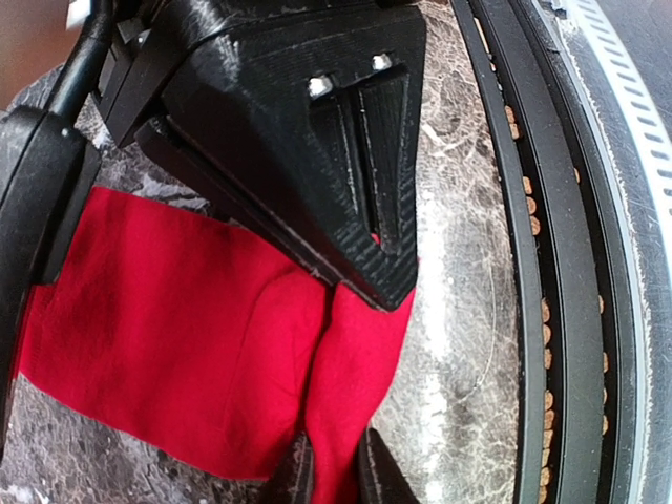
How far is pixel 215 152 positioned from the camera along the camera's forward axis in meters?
0.060

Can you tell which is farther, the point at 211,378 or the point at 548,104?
the point at 548,104

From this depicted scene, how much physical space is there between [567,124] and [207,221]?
0.537 feet

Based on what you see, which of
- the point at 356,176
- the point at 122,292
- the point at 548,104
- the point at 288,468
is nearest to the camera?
the point at 288,468

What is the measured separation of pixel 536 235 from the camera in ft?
0.407

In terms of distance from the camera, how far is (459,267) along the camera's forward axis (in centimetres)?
11.7

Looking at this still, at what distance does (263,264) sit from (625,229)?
0.149 m

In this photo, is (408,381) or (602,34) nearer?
(408,381)

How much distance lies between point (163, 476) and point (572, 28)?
29.7cm

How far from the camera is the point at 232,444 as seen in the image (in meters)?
0.093

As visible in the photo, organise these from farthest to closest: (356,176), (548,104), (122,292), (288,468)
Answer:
1. (548,104)
2. (122,292)
3. (356,176)
4. (288,468)

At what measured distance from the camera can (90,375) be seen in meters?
0.100

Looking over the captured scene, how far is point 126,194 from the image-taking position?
120 millimetres

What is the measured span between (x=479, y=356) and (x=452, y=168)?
0.068 meters

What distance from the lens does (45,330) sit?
103mm

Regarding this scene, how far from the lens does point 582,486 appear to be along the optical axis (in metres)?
0.092

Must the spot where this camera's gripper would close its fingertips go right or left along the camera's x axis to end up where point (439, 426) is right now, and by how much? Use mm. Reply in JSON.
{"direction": "right", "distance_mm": 34}

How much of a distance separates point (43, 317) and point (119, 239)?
0.143 feet

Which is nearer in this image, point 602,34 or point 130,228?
point 130,228

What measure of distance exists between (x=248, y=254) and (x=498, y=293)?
3.34 inches

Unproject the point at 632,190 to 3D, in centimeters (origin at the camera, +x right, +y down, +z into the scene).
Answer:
(14.0, -2.9, 12.3)

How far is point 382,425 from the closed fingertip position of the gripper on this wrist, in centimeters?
2.0

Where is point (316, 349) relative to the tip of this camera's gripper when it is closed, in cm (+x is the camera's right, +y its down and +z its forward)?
(-0.5, -2.5, 0.7)

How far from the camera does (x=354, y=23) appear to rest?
0.061 m

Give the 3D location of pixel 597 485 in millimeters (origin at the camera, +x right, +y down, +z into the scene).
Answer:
(105, 90, 92)

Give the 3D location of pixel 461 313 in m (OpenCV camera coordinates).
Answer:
(0.044, 0.020, 0.112)

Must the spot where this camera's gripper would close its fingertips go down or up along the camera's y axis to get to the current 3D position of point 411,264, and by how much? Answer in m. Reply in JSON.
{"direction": "up", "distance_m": 0.049}
